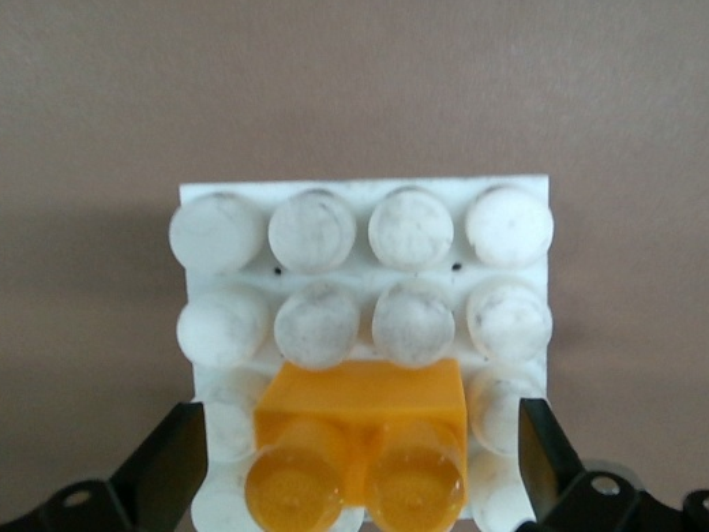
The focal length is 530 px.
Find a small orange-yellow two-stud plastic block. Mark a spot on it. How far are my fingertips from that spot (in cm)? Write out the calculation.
Where the fingertips would meet: at (365, 410), depth ≈ 16.4 cm
Small orange-yellow two-stud plastic block: at (368, 435), depth ≈ 14.6 cm
Forward = object depth - fingertip depth = 14.6 - 16.4 = -1.8 cm
Right of the fingertips ≈ 0.2 cm
Down from the fingertips ≈ 0.0 cm
Distance = sqrt(forward^2 + right^2 + down^2) = sqrt((-1.8)^2 + 0.2^2 + 0.0^2) = 1.8 cm
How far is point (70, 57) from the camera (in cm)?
17.6
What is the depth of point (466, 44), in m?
0.174
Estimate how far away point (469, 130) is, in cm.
17.8
